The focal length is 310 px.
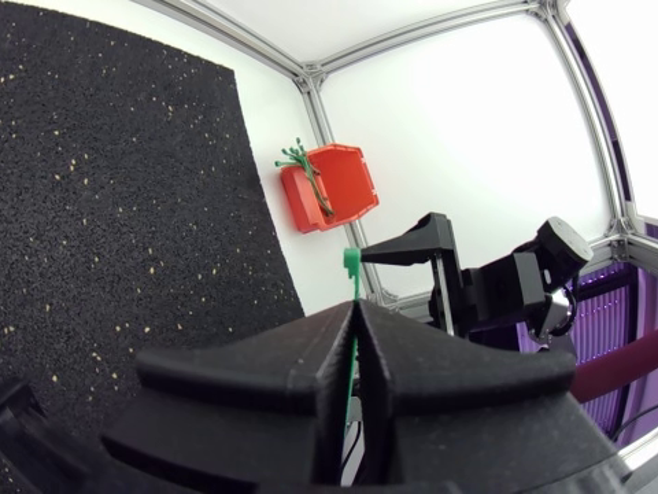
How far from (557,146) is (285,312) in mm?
773

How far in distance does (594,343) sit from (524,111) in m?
2.745

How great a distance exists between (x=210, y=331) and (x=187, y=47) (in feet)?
1.412

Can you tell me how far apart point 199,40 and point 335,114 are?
474 mm

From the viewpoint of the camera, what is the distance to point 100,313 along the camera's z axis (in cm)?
21.1

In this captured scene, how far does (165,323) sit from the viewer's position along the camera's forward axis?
274 mm

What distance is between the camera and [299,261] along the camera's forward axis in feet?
1.889

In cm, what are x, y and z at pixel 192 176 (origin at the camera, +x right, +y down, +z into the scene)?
(-17.3, -8.5, 35.7)

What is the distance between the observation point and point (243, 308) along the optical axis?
1.273ft

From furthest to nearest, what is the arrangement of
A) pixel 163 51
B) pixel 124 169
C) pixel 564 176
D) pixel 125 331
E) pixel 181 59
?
pixel 564 176 → pixel 181 59 → pixel 163 51 → pixel 124 169 → pixel 125 331

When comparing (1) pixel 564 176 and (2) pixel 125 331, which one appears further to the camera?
(1) pixel 564 176

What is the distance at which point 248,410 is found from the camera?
0.131 ft

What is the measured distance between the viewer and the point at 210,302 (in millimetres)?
339

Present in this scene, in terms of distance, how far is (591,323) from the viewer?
6.654ft

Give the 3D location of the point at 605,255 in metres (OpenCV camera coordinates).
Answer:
(0.743, 0.042, 0.596)

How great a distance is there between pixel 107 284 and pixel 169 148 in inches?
7.18

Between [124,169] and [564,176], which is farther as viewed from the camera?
[564,176]

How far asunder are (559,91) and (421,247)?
757 mm

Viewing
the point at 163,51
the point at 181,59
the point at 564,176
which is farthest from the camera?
the point at 564,176

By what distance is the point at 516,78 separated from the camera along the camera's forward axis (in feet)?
2.046

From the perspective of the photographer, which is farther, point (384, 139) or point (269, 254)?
point (384, 139)

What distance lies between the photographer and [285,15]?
52.6 cm

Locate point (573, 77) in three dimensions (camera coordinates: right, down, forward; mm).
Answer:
(655, -448, 549)
